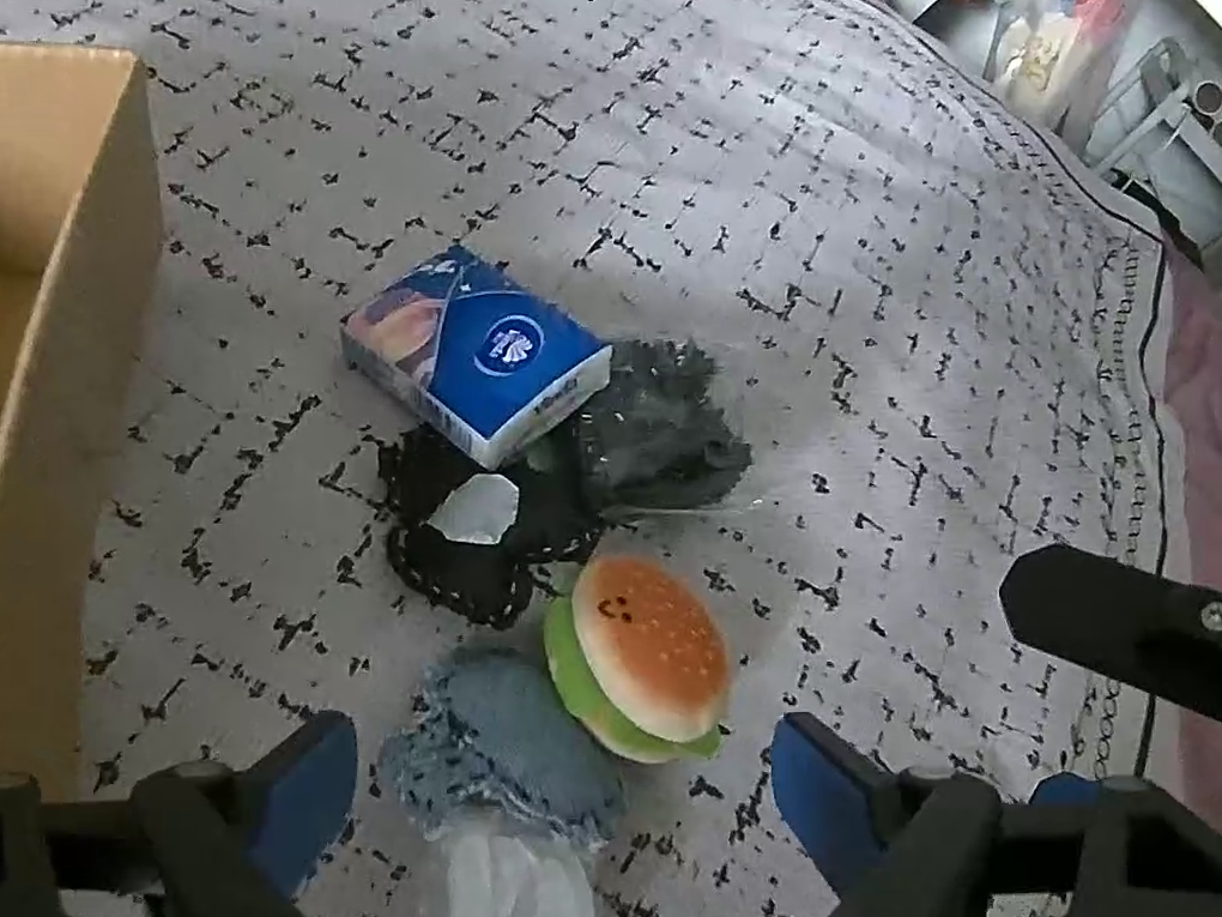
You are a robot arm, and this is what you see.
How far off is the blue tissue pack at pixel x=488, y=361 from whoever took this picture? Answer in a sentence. The picture puts the blue tissue pack at pixel x=488, y=361 at a depth of 10.0 inches.
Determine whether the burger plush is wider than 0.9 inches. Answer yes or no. Yes
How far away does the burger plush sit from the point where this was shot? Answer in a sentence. From the viewpoint of this photo, the burger plush is 8.6 inches away.
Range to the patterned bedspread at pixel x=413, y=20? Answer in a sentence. Seen from the camera, the patterned bedspread lies at a depth of 14.6 inches.
